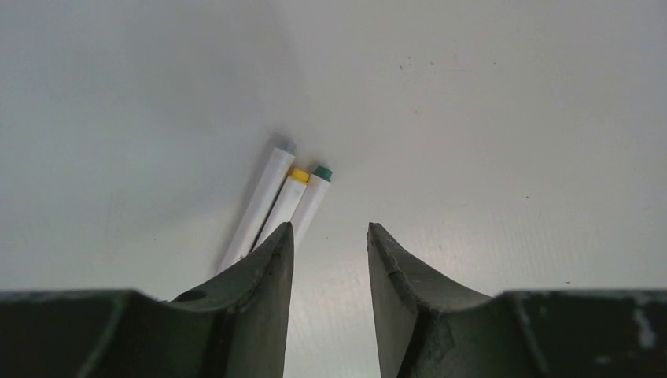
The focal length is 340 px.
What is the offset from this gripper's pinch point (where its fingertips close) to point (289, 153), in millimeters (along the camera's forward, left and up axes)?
(52, 26, 40)

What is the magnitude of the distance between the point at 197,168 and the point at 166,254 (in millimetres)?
55

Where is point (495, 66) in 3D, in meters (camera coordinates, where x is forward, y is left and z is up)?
(0.231, -0.111, 0.085)

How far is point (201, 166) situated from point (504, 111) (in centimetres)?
20.6

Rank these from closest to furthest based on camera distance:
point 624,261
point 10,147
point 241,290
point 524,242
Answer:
point 241,290, point 10,147, point 524,242, point 624,261

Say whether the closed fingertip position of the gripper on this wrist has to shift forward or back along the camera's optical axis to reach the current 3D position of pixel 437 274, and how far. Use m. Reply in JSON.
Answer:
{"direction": "back", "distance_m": 0.058}

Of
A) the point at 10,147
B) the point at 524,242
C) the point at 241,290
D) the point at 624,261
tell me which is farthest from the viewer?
the point at 624,261

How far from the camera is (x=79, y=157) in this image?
18.4 centimetres

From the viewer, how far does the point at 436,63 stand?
0.222 metres

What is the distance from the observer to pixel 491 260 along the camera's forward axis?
0.248 metres

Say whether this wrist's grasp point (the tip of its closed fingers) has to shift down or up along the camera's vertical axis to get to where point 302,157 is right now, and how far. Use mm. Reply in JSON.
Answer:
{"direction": "up", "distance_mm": 38}

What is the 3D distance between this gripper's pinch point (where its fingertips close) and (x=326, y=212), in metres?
0.069

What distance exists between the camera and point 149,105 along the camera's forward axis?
0.189m

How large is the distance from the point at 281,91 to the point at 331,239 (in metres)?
0.098

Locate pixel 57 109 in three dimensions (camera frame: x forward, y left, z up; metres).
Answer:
(0.179, 0.149, 0.044)

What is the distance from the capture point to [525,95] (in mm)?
238

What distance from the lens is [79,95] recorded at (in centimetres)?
18.1

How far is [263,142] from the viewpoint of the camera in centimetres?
20.4

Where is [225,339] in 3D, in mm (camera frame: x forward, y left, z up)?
(54, 18, -24)

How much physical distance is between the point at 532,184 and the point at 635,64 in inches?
4.88

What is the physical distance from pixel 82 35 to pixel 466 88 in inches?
9.05

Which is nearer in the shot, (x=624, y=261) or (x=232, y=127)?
(x=232, y=127)

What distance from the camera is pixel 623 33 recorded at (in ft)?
0.817

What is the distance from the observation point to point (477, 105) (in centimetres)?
23.1

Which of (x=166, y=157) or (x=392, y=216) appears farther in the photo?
(x=392, y=216)

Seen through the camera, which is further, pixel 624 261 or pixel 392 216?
pixel 624 261

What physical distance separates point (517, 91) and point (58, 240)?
304mm
